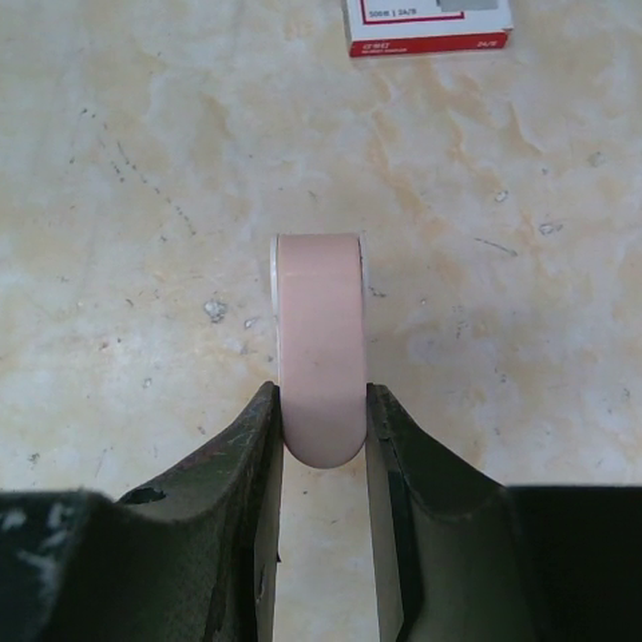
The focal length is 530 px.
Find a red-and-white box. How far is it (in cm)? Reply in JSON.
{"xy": [385, 27], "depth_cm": 21.1}
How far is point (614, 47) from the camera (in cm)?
23.3
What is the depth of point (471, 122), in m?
0.225
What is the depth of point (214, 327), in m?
0.211
